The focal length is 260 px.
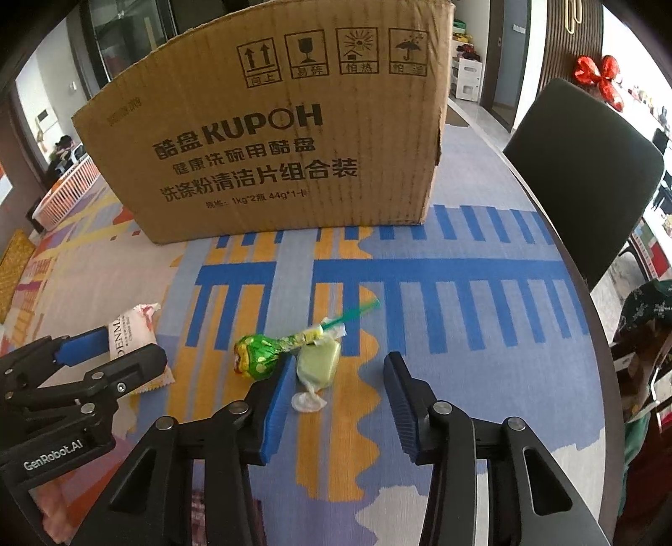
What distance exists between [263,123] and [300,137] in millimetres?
21

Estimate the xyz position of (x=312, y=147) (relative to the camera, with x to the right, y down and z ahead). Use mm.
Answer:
(-14, -74, 120)

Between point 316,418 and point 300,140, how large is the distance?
0.458 feet

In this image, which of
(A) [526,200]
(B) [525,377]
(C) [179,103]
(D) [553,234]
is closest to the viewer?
(C) [179,103]

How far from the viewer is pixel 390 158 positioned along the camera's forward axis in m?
0.124

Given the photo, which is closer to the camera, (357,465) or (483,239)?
(357,465)

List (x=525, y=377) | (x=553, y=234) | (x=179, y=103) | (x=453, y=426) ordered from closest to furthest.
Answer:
(x=453, y=426) < (x=179, y=103) < (x=525, y=377) < (x=553, y=234)

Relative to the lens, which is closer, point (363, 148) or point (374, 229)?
point (363, 148)

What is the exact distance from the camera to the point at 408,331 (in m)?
0.135

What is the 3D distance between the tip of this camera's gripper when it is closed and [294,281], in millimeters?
59

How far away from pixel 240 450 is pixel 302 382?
61 mm

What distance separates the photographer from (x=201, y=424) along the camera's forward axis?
2.73 inches

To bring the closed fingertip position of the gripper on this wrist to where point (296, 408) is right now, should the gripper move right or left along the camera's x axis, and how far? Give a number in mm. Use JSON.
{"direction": "left", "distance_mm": 22}

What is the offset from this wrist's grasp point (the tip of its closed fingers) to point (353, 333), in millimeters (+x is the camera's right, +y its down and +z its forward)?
(6, -13, 8)

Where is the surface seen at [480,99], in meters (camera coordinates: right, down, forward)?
(1.748, -2.359, 2.217)

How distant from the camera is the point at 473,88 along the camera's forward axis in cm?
214.8

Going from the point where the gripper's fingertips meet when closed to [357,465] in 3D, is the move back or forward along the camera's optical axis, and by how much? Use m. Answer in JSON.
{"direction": "back", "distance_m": 0.028}

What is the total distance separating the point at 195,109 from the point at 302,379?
0.483 feet

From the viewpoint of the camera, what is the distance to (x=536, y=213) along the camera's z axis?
0.579 feet

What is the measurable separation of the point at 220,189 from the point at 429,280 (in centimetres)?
14.2

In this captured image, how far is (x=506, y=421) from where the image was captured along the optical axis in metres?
0.064

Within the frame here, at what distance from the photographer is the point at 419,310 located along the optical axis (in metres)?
0.141

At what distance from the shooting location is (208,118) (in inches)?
3.87

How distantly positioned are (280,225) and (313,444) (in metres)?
0.140

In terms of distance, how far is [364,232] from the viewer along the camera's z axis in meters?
0.175

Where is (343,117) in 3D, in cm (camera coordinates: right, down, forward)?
(0.2, -8.2, 10.4)

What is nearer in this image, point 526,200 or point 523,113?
point 526,200
